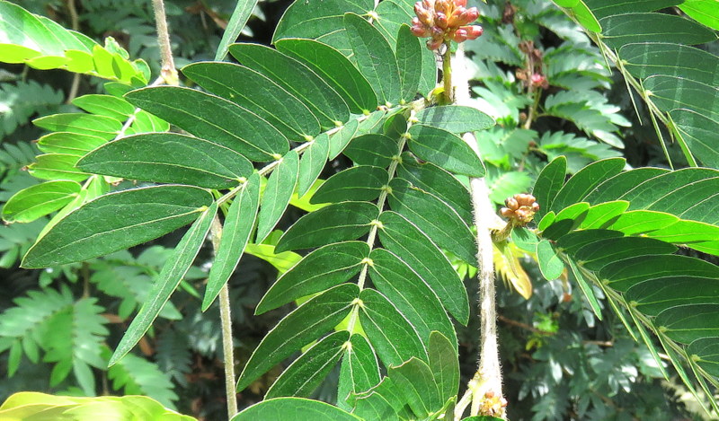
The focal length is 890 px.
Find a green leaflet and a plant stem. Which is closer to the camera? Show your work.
Green leaflet: at (118, 223), depth ~ 17.0 cm
Plant stem: at (448, 74), depth ~ 20.0 cm
Comparison: 17.0 < 20.0
Closer: green leaflet
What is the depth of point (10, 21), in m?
0.22
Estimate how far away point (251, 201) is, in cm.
18.4
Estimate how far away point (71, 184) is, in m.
0.24
